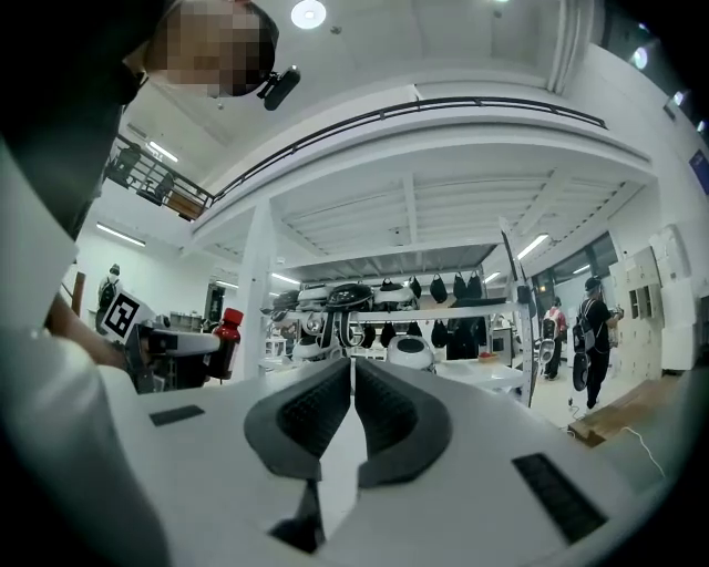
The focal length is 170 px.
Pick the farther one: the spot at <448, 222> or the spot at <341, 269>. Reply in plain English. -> That would be the spot at <448, 222>.
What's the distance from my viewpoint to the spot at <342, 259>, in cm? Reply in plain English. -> Maybe 119 cm.
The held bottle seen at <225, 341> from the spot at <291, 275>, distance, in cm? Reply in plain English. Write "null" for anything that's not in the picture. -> It's about 151 cm.
